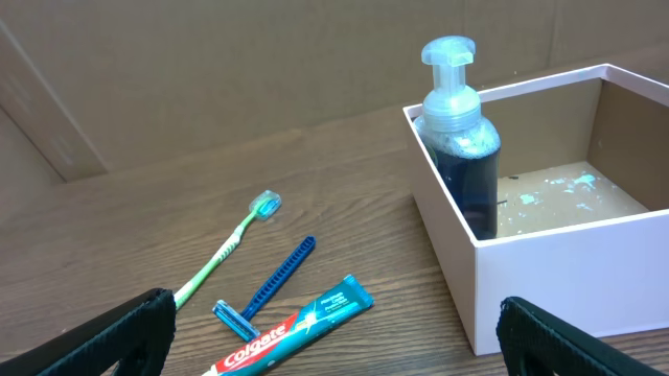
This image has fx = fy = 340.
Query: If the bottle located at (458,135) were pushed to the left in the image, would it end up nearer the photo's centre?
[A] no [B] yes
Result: B
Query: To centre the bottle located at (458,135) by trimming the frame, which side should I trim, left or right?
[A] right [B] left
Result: B
